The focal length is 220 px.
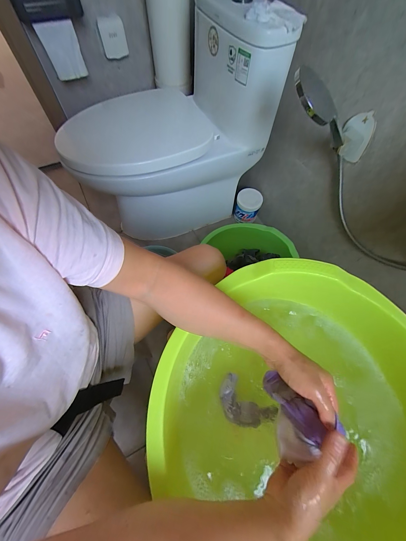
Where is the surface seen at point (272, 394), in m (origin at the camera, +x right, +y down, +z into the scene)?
(0.109, 0.194, 0.342)

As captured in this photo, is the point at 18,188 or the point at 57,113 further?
the point at 57,113

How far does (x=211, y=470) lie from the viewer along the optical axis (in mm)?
327

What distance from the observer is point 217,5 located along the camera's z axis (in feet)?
1.837

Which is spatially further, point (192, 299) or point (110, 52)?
point (110, 52)

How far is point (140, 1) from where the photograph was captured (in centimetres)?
78.3

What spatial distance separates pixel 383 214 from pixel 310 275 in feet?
1.271

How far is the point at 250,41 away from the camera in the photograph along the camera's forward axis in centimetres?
50.8

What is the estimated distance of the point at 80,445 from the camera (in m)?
0.364

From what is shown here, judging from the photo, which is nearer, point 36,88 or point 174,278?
point 174,278

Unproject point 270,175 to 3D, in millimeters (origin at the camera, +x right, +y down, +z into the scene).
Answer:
(278, -391, 899)

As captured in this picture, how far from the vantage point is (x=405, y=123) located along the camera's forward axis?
1.583 feet

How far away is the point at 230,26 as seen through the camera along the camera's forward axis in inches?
21.08

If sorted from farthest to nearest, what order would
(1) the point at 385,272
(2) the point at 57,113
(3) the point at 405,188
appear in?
1. (2) the point at 57,113
2. (1) the point at 385,272
3. (3) the point at 405,188

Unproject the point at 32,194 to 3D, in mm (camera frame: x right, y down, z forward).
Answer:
(-146, -65, 188)

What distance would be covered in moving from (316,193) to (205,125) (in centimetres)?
46.2

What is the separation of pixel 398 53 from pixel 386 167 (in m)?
0.220

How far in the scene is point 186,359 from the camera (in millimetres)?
381

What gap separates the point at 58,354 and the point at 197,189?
0.695 m

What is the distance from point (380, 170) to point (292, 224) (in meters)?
0.379

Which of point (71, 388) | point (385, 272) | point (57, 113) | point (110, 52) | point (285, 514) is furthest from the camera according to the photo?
point (57, 113)

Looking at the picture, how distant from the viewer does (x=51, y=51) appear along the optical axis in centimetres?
75.5

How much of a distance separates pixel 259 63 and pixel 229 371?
742mm
